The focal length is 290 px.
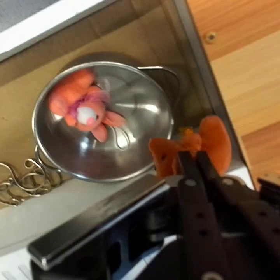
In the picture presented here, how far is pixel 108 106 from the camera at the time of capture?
0.915 feet

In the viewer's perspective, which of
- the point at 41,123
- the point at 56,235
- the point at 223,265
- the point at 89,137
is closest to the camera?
the point at 223,265

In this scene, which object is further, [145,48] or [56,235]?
[145,48]

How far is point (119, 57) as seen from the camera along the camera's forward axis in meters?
0.265

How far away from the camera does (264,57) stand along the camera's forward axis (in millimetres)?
177

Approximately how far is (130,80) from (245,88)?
0.114m

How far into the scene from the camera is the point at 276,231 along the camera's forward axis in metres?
0.085

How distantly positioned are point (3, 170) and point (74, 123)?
0.117 meters

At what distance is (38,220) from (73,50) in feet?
0.557

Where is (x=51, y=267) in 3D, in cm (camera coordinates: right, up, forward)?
(-2.5, -3.6, 8.1)

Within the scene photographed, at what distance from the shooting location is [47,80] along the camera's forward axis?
27.5cm

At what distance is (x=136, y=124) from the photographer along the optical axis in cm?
28.6

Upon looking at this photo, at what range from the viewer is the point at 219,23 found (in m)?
0.170

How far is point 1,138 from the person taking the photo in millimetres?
302

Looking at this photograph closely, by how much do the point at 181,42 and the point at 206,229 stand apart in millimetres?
203

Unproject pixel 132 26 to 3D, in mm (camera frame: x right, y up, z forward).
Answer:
(-7, 101, 252)

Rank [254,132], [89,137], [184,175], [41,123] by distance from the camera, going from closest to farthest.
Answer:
[184,175]
[254,132]
[41,123]
[89,137]

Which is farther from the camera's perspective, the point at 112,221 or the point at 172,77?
the point at 172,77

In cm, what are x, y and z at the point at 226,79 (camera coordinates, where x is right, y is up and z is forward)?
(5.6, 4.0, 18.4)

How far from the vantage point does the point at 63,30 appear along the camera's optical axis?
25.4 centimetres

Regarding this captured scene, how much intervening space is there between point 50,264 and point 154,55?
21.8cm

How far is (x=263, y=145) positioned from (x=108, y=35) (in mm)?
162
